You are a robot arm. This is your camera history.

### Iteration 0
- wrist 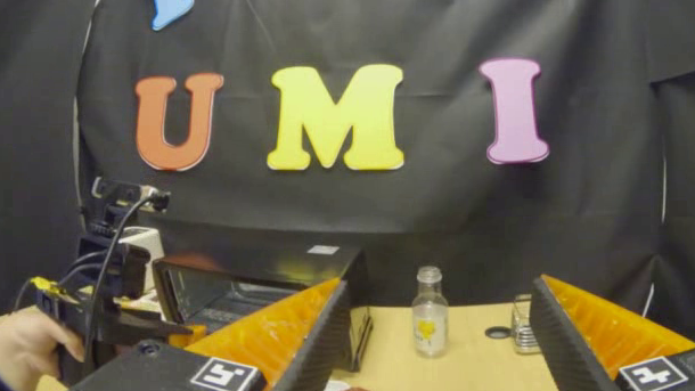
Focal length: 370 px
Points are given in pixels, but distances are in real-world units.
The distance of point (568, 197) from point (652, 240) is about 30.5 cm.
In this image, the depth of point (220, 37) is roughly 92.8 cm.

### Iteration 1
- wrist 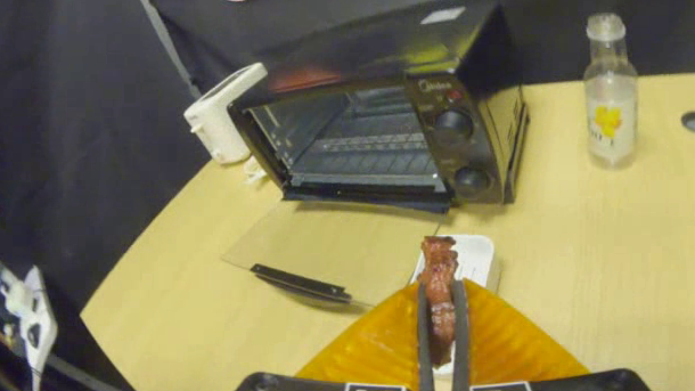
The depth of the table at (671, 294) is 20.9 cm.
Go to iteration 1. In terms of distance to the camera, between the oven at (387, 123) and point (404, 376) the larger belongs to the oven at (387, 123).
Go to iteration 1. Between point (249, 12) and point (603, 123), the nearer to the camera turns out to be point (603, 123).

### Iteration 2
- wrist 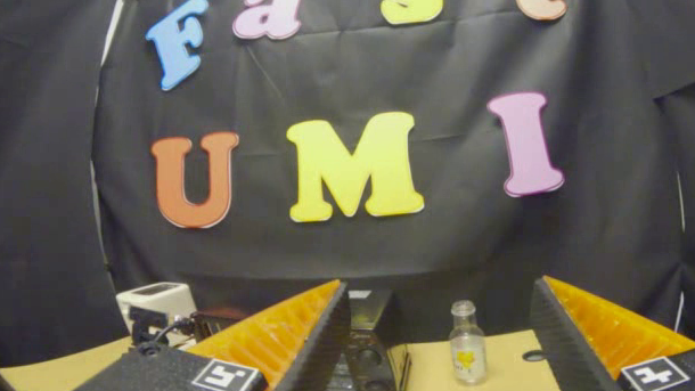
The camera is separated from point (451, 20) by 92.0 cm.
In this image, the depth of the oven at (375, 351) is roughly 50.5 cm.
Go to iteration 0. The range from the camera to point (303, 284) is 51.4 cm.
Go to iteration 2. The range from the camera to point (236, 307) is 100.3 cm.
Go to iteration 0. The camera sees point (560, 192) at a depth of 80.3 cm.
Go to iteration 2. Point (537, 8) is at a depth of 84.0 cm.
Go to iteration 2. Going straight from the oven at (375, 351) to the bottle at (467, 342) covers 16.4 cm.
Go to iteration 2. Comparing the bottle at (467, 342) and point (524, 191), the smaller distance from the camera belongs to the bottle at (467, 342).
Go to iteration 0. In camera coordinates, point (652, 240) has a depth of 73.4 cm.
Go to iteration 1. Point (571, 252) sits 30.2 cm from the camera.
